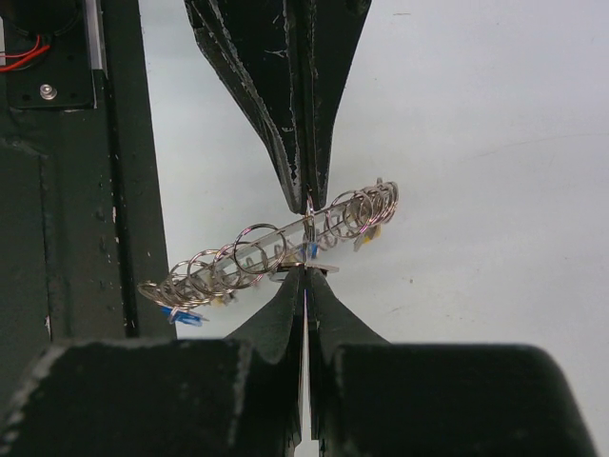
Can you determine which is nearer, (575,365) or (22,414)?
(22,414)

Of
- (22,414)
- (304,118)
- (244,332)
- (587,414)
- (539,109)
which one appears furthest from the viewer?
(539,109)

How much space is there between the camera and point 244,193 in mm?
386

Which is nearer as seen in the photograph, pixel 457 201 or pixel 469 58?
pixel 457 201

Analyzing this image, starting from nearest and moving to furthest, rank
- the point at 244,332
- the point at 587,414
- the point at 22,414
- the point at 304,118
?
1. the point at 22,414
2. the point at 244,332
3. the point at 304,118
4. the point at 587,414

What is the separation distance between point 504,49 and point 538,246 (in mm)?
272

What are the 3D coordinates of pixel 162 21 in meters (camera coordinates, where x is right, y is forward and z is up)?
(-0.160, 0.401, 0.228)

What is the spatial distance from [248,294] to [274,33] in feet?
0.993

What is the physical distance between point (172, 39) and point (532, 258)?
49.2cm

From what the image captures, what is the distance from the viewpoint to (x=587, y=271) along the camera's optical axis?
471 mm

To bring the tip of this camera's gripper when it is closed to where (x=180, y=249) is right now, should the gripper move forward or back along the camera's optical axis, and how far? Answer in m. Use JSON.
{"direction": "forward", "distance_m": 0.214}

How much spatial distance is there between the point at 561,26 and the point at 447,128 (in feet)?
0.891

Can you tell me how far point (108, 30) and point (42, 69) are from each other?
0.256 feet

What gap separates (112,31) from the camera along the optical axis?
15.31 inches

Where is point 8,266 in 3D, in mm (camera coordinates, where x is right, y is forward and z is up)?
(-265, 324, -31)

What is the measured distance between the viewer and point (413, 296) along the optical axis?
0.413 metres

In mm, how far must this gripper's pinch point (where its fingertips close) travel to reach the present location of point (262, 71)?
78

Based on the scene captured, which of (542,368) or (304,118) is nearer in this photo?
(542,368)

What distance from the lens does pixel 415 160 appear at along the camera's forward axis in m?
0.444

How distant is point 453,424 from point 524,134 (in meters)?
0.554

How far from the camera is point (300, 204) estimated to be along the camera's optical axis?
14.9cm

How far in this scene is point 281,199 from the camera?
0.395m

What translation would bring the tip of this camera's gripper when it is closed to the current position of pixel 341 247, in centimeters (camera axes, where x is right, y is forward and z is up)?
(3.6, 25.3, 0.0)

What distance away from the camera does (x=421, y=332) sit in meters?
0.407

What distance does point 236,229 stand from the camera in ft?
1.242

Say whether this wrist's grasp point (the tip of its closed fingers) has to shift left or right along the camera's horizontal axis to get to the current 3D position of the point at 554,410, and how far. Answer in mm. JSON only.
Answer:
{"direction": "right", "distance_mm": 22}

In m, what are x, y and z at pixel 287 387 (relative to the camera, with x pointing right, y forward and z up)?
(-0.003, 0.048, -0.020)
